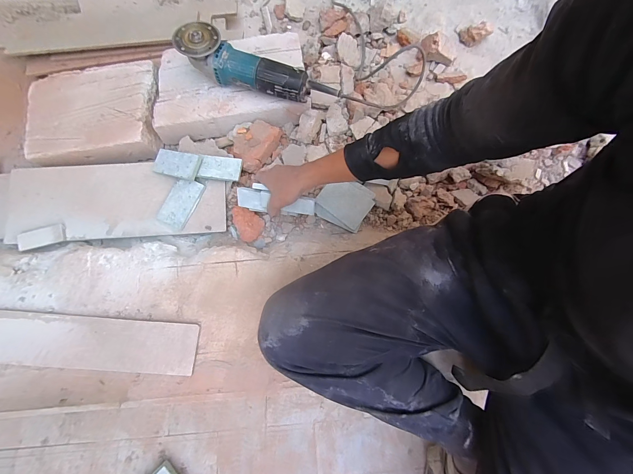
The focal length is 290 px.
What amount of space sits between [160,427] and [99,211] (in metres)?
0.465

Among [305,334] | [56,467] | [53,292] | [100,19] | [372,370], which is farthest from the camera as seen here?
[100,19]

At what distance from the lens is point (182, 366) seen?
469 millimetres

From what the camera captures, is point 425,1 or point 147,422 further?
point 425,1

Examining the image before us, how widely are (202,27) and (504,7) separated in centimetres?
74.0

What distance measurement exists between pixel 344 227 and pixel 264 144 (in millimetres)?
244

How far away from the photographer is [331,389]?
377 millimetres

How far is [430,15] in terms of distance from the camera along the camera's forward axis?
74.1 centimetres

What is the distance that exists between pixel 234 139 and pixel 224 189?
4.51 inches

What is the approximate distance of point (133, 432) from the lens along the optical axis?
1.953 feet

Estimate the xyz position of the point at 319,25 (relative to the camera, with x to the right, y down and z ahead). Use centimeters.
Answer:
(0.9, -55.2, 74.4)

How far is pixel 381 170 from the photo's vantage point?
1.324 feet

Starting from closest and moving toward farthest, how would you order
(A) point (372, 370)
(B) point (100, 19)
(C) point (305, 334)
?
(C) point (305, 334) < (A) point (372, 370) < (B) point (100, 19)

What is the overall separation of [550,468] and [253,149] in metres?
0.654

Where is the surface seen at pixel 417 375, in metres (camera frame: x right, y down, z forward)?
(0.148, 0.201, 0.416)

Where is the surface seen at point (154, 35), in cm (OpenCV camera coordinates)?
(-37.9, -47.2, 66.7)

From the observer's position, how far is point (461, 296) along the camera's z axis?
1.179 ft

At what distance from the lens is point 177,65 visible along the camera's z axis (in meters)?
0.626

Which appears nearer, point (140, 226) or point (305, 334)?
point (305, 334)

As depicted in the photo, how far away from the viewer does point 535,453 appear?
0.329 meters

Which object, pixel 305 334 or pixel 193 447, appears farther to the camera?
pixel 193 447

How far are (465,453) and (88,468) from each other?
715 millimetres

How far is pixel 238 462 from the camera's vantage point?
0.586 metres
